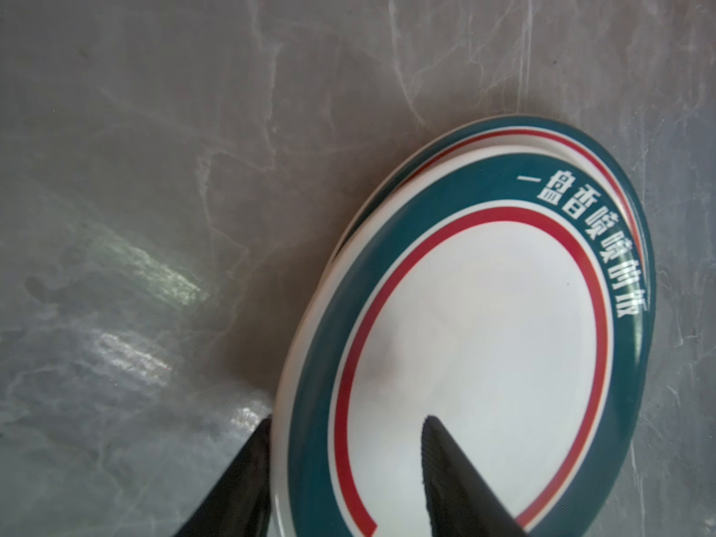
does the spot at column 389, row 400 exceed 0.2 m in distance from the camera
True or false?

false

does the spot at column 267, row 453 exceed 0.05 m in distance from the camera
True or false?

true

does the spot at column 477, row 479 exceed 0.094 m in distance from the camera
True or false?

false

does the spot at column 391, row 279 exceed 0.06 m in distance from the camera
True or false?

true

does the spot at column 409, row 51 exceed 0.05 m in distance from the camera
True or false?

true

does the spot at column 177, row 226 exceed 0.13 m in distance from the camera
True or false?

false

